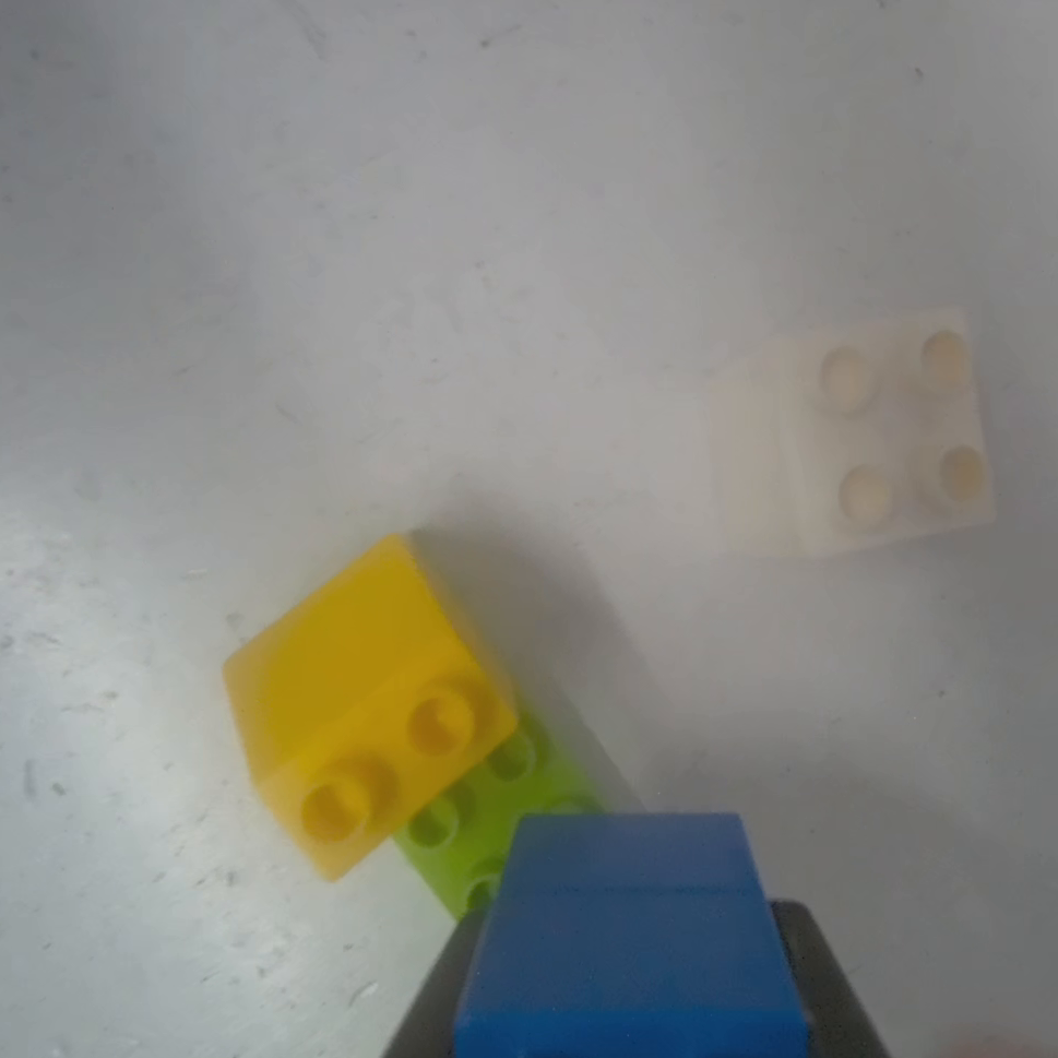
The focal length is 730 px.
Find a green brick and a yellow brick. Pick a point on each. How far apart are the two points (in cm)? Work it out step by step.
Green brick: pixel (459, 836), depth ≈ 11.4 cm
Yellow brick: pixel (371, 696), depth ≈ 10.2 cm
Gap in the image plane ≈ 2.6 cm
Depth gap = 11.4 - 10.2 = 1.2 cm
Total distance = √(gap in the image plane² + depth gap²) = √(2.6² + 1.2²) = 2.9 cm
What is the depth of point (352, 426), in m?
0.130
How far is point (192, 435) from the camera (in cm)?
12.5
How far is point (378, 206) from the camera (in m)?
0.130
